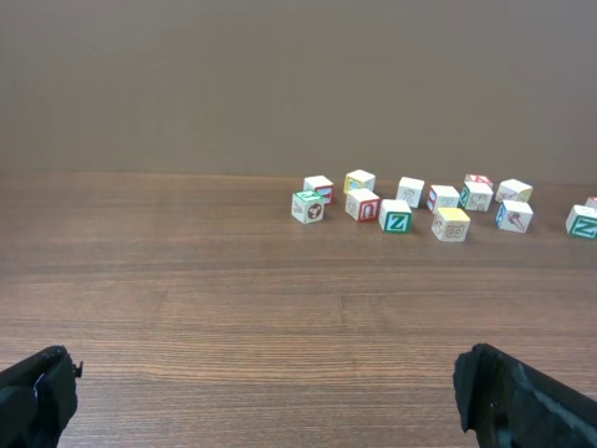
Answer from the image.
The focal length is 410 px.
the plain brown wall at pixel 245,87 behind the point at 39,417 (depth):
48.7 cm
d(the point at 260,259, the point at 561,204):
44.8 cm
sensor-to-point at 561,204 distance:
59.2 cm
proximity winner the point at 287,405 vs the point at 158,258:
The point at 287,405
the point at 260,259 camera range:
42.6 cm
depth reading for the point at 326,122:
60.0 cm
